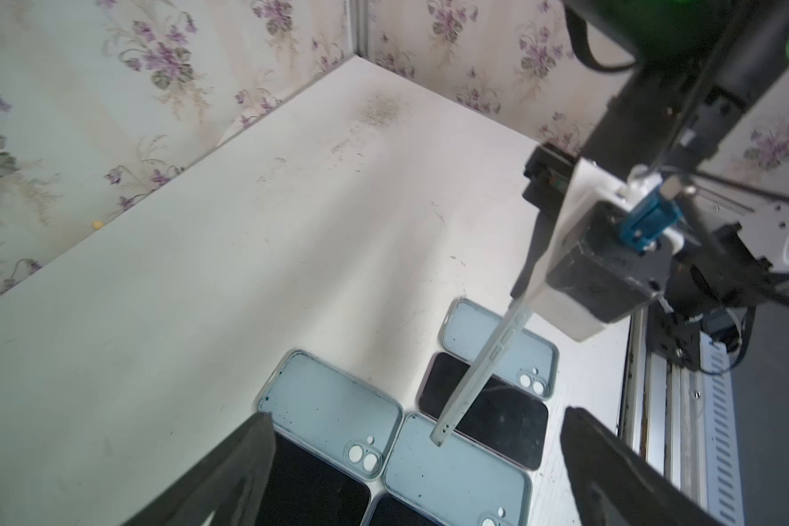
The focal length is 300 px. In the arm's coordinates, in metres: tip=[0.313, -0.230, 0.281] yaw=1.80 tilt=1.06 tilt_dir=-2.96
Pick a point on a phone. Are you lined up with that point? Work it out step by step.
Phone: at (313, 495)
Where the gripper would land if lowered straight down: (395, 458)
Gap right in the picture ≈ -0.080 m
Gap up in the picture ≈ -0.029 m
Picture right, in the arm's axes = (cos(yaw), sin(yaw)) = (cos(1.80), sin(1.80)) = (-0.227, 0.974)
Picture up, in the arm's axes = (-sin(yaw), cos(yaw)) = (-0.974, -0.227)
Move = gap right · picture right + gap up · picture up = -0.080 · (-0.227, 0.974) + (-0.029) · (-0.974, -0.227) = (0.046, -0.071) m
Goal = tip + move = (0.313, -0.230) + (0.046, -0.071) = (0.359, -0.301) m
Length of the move = √(0.046² + (-0.071)²) = 0.085 m
Lined up (within 0.02 m)? 0.085 ≥ 0.02, so no
